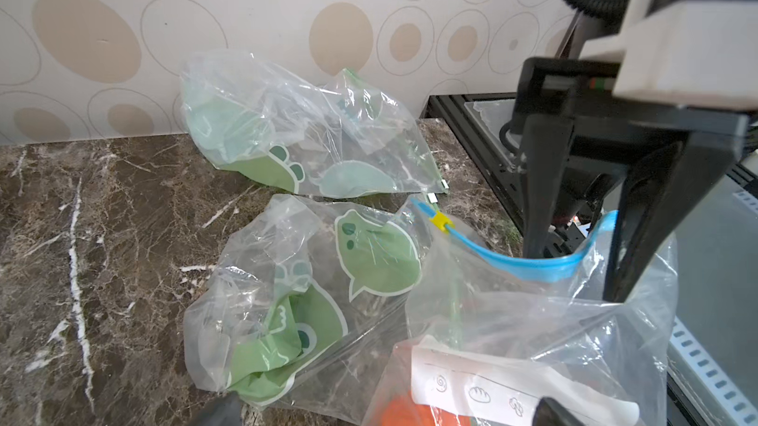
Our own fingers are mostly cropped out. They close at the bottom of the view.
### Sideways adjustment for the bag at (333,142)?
Left 6.4 cm

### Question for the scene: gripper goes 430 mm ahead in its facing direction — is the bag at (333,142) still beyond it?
No

